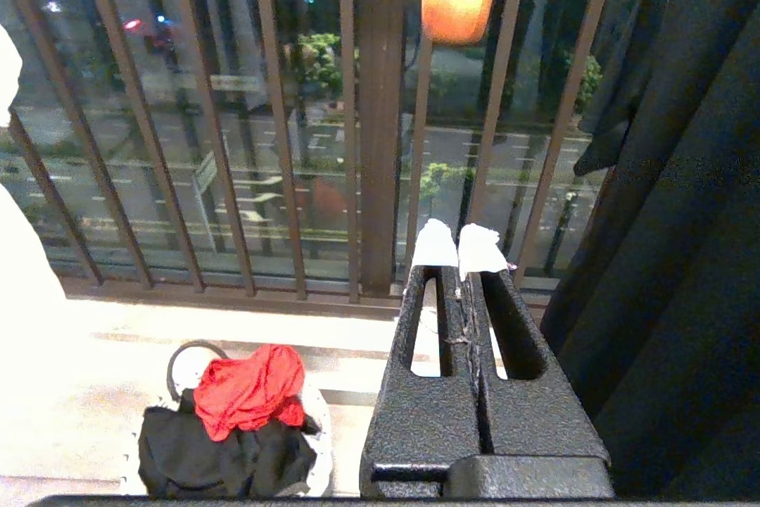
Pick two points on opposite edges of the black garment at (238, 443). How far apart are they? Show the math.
Real span ≈ 30.7 cm
Opposite edges: (138, 444), (306, 443)
Apparent span = √((306 - 138)² + (444 - 443)²) = 168 px
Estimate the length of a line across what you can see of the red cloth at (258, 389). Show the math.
Real span ≈ 20.5 cm
Opposite edges: (195, 401), (302, 381)
Apparent span = √((302 - 195)² + (401 - 381)²) = 109 px
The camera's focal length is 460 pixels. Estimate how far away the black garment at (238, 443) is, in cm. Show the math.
Distance from the camera = focal length · real span / apparent span = 460 · 30.7 / 168 = 84.1 cm
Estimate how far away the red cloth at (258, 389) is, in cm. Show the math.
Distance from the camera = focal length · real span / apparent span = 460 · 20.5 / 109 = 86.5 cm
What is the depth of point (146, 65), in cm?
82.3
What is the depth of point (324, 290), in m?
1.160
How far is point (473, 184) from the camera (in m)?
0.944
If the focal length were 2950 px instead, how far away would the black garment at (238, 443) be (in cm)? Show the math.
Distance from the camera = focal length · real span / apparent span = 2950 · 30.7 / 168 = 539.1 cm
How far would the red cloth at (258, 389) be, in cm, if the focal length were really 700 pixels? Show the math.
Distance from the camera = focal length · real span / apparent span = 700 · 20.5 / 109 = 131.7 cm
